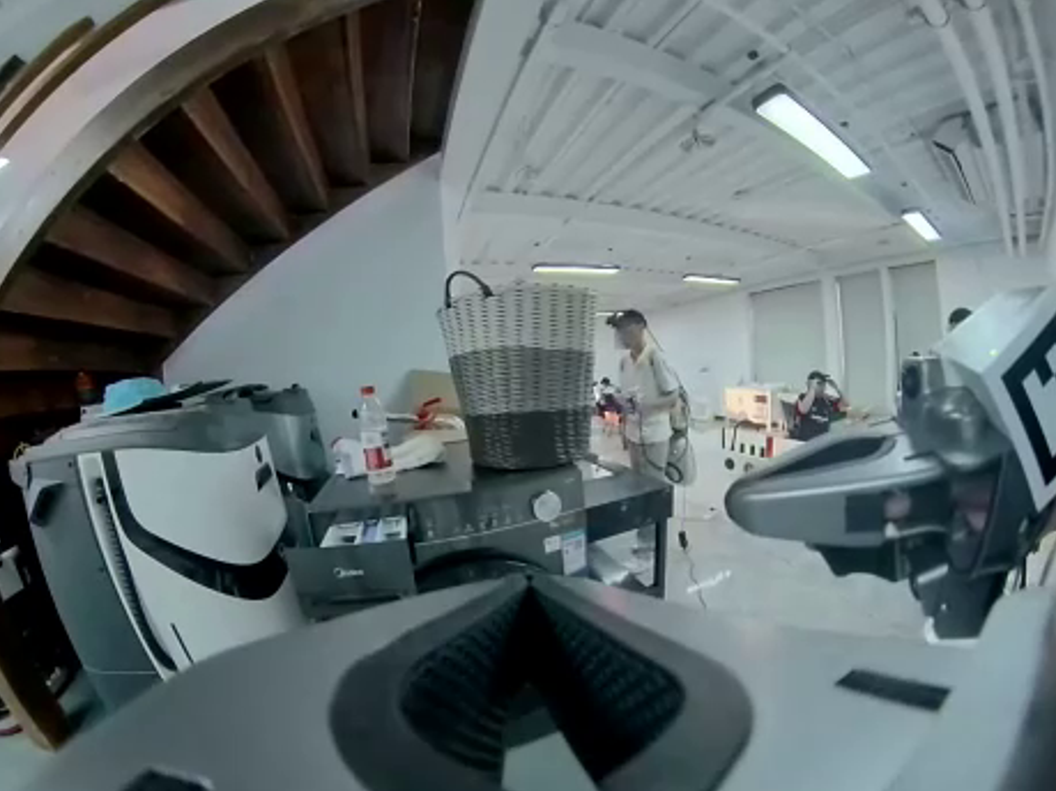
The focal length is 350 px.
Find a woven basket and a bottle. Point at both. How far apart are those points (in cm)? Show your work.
Woven basket: pixel (516, 343), depth: about 73.8 cm
Bottle: pixel (373, 417), depth: about 74.9 cm
Gap in the image plane: about 36.1 cm
Depth gap = 74.9 - 73.8 = 1.1 cm
Straight-line distance = sqrt(gap in the image plane^2 + depth gap^2) = sqrt(36.1^2 + 1.1^2) = 36.1 cm
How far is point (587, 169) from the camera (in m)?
2.363
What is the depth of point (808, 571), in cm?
165.3
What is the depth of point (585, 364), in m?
0.793
